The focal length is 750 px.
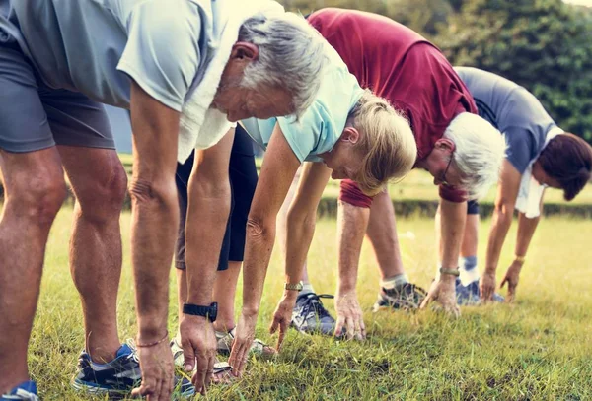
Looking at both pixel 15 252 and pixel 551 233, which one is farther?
pixel 551 233

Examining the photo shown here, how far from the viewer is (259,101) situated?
7.20ft

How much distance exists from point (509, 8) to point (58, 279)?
2443 cm

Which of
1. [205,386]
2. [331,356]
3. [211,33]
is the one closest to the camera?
[211,33]

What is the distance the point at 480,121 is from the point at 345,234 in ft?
2.90

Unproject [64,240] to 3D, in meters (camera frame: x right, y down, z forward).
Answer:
(-1.99, 0.35, 6.46)

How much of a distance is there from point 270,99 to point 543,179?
3.42 metres

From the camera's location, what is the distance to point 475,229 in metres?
5.61

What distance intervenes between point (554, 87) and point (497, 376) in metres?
24.2

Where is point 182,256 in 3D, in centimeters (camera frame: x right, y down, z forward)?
(-47, 23, 309)

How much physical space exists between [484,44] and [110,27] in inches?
1003

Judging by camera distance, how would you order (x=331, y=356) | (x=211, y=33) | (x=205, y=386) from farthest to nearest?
(x=331, y=356)
(x=205, y=386)
(x=211, y=33)

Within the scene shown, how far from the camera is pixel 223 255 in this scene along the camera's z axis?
10.5 ft

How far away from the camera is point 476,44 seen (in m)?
26.3

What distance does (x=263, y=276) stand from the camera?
2.92 meters

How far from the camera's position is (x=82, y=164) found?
8.46ft

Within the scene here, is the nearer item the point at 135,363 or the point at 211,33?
the point at 211,33

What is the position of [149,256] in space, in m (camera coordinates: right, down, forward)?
(-0.40, 0.15, 2.06)

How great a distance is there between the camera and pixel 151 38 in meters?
1.90

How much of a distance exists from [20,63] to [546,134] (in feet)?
12.6

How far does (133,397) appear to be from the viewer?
249 cm

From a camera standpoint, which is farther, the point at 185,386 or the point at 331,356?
the point at 331,356

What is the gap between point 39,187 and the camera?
2.14 metres
